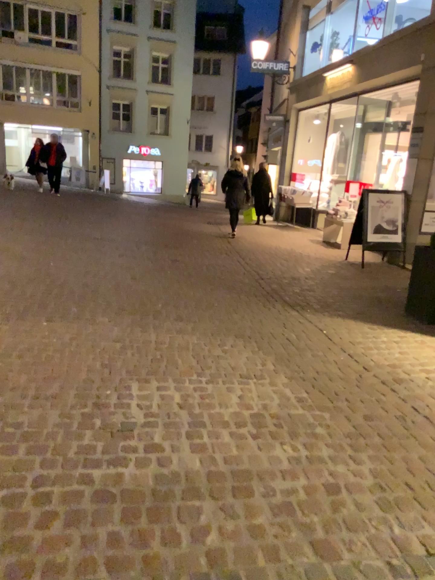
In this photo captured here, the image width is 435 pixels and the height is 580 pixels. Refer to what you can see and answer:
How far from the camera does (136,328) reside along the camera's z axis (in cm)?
372

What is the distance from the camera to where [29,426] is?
228 centimetres

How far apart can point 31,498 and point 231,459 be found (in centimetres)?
85

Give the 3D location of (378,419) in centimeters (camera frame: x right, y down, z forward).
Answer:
(92, 77, 272)

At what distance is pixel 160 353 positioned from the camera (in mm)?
3328

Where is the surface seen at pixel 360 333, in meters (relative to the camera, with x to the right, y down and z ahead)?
(1.24, 0.43, 4.13)

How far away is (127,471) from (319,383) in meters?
1.52

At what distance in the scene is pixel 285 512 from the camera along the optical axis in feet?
6.21

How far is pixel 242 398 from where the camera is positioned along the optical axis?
2.79 m

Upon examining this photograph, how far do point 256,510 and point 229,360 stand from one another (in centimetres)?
150

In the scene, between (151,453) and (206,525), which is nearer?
(206,525)

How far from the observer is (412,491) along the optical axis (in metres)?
2.11

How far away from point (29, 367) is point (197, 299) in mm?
2068

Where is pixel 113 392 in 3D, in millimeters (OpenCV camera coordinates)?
(-584, 612, 2697)

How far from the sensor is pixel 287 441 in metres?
2.38

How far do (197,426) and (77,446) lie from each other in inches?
23.7

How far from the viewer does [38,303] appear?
397cm

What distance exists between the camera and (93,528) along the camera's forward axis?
5.60ft

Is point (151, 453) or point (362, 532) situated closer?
point (362, 532)

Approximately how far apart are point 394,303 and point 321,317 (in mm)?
963
